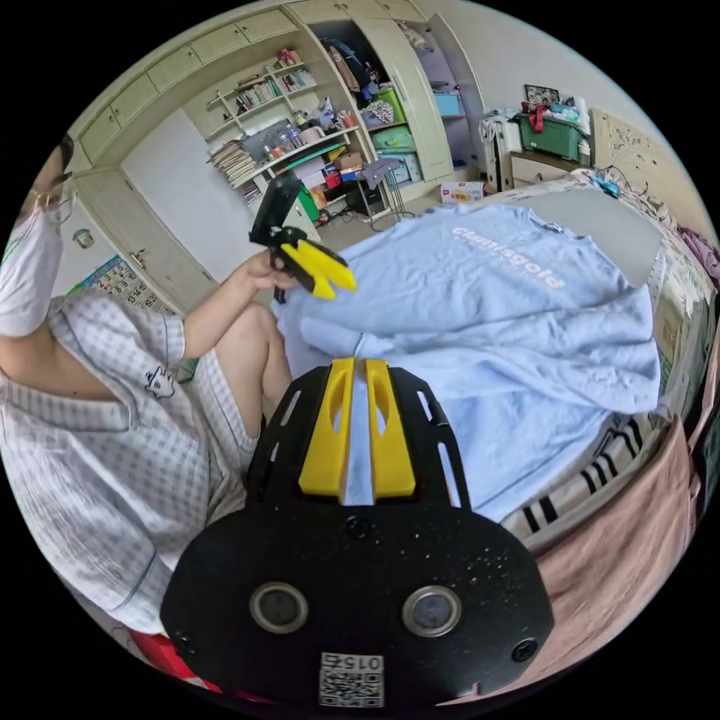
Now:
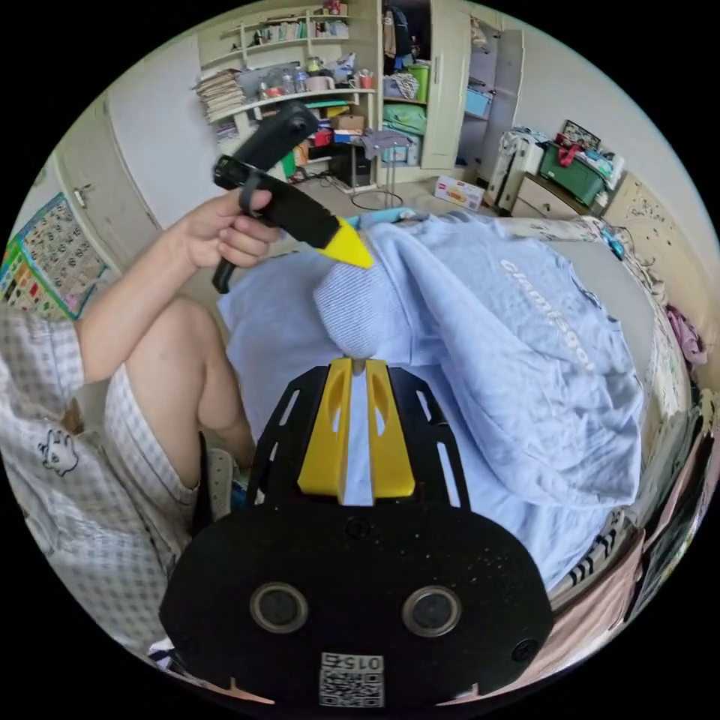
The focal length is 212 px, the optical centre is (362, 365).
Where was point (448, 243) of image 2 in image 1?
[410, 233]
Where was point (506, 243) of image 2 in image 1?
[464, 216]
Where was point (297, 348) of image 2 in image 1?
[308, 313]
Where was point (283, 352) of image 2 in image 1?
[302, 317]
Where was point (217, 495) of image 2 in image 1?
hidden
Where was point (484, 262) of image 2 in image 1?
[437, 235]
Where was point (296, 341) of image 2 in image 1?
[308, 310]
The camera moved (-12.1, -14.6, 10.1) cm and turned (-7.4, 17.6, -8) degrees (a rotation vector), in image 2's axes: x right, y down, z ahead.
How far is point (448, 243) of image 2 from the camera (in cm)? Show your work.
In image 1: (410, 233)
Lens distortion: too large to triangulate
Estimated depth ≈ 31.8 cm
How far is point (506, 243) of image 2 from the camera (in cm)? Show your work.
In image 1: (464, 216)
Lens distortion: too large to triangulate
Estimated depth ≈ 33.6 cm
